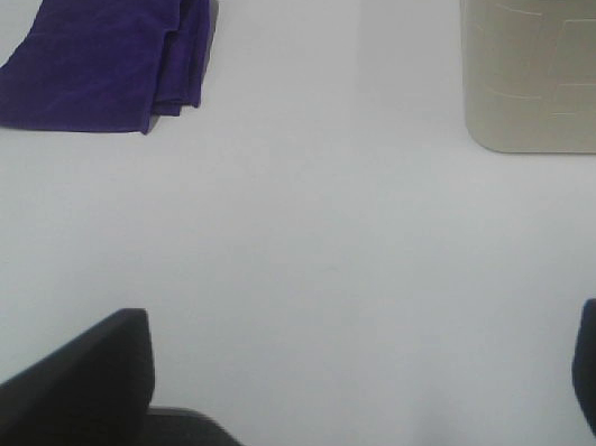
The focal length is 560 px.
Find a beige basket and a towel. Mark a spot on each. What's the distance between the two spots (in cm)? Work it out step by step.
Beige basket: at (589, 50), depth ≈ 33.0 cm
Towel: at (107, 56), depth ≈ 50.4 cm
Gap in the image plane ≈ 36.1 cm
Depth gap = 50.4 − 33.0 = 17.4 cm
Total distance = √(gap in the image plane² + depth gap²) = √(36.1² + 17.4²) = 40.1 cm
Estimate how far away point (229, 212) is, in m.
0.421
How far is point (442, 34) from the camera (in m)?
0.516
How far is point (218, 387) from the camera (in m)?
0.350
